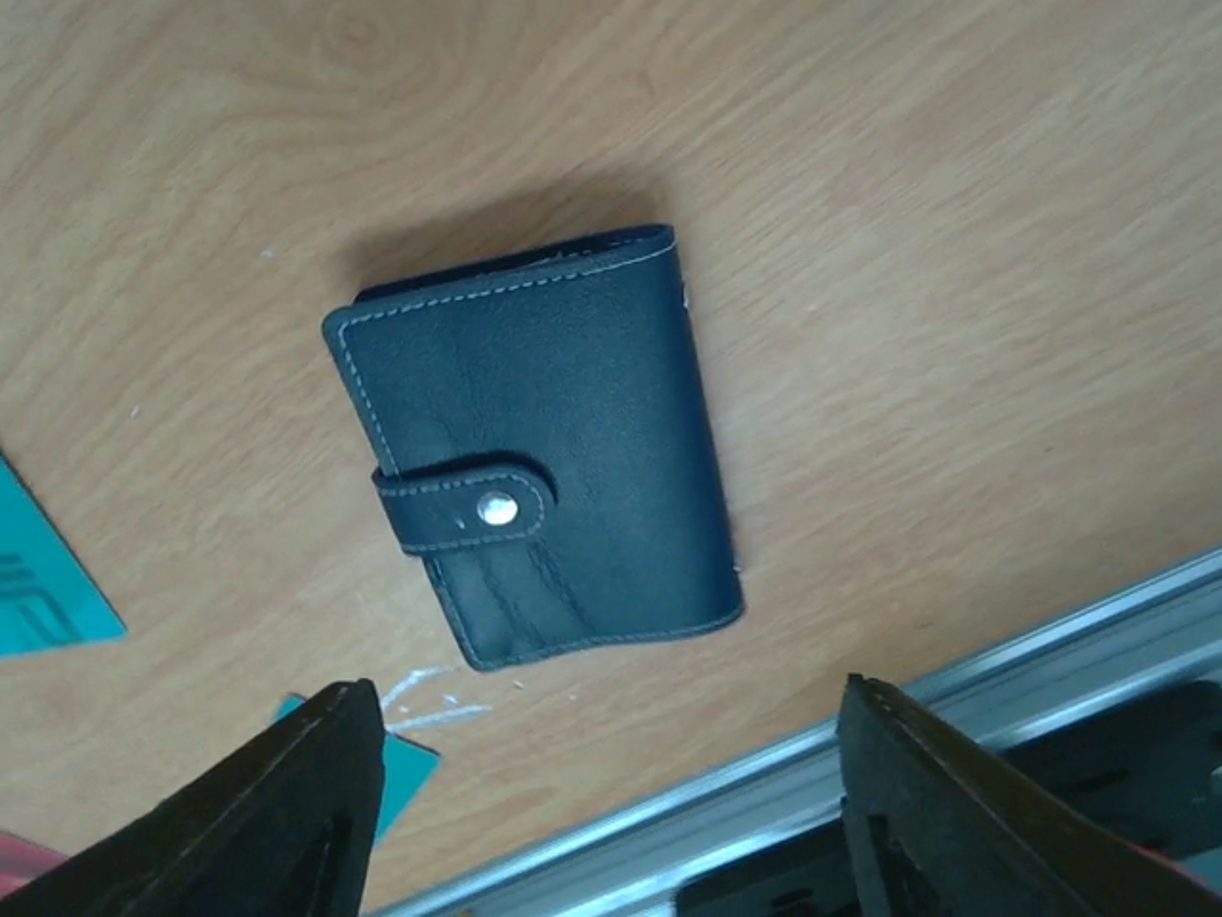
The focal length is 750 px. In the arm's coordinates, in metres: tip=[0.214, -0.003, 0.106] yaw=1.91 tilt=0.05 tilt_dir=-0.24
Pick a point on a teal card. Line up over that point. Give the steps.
Teal card: pixel (52, 606)
Going straight down, the gripper lands at: (621, 434)
Gap right in the picture ~ -0.167 m
Gap up in the picture ~ -0.067 m
Picture right, in the arm's axes = (cos(yaw), sin(yaw)) = (cos(1.91), sin(1.91)) = (-0.333, 0.943)
Picture up, in the arm's axes = (-sin(yaw), cos(yaw)) = (-0.943, -0.333)
Move = gap right * picture right + gap up * picture up = -0.167 * (-0.333, 0.943) + (-0.067) * (-0.943, -0.333) = (0.119, -0.135) m
Target = tip + move = (0.214, -0.003) + (0.119, -0.135) = (0.333, -0.138) m
Length of the move = sqrt(0.119**2 + (-0.135)**2) = 0.180 m
Lined up to begin with (within 0.02 m)? 0.180 >= 0.02, so no
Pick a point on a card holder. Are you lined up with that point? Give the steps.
Card holder: pixel (524, 386)
Going straight down, the gripper lands at: (621, 434)
Gap right in the picture ~ -0.022 m
Gap up in the picture ~ 0.011 m
Picture right, in the arm's axes = (cos(yaw), sin(yaw)) = (cos(1.91), sin(1.91)) = (-0.333, 0.943)
Picture up, in the arm's axes = (-sin(yaw), cos(yaw)) = (-0.943, -0.333)
Move = gap right * picture right + gap up * picture up = -0.022 * (-0.333, 0.943) + 0.011 * (-0.943, -0.333) = (-0.003, -0.024) m
Target = tip + move = (0.214, -0.003) + (-0.003, -0.024) = (0.211, -0.027) m
Length of the move = sqrt((-0.003)**2 + (-0.024)**2) = 0.024 m
Lined up (within 0.02 m)? 0.024 >= 0.02, so no
